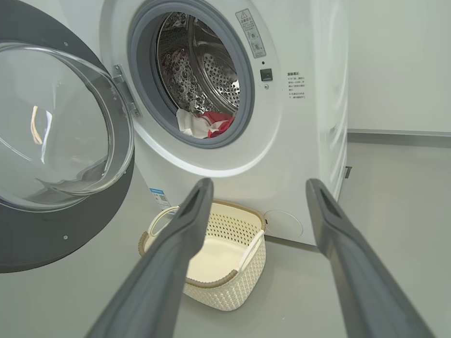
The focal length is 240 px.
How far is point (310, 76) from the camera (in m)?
0.40
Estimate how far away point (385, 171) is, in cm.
90.3
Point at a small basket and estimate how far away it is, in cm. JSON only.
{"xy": [234, 251], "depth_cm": 71.1}
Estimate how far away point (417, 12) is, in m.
0.73
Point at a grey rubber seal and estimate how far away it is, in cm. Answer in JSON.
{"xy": [167, 3], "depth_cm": 44.3}
